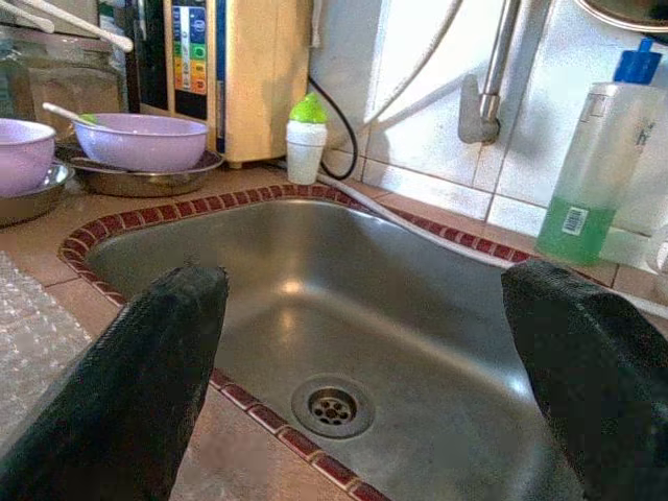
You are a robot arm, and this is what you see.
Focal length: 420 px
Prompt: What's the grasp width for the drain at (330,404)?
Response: 81 millimeters

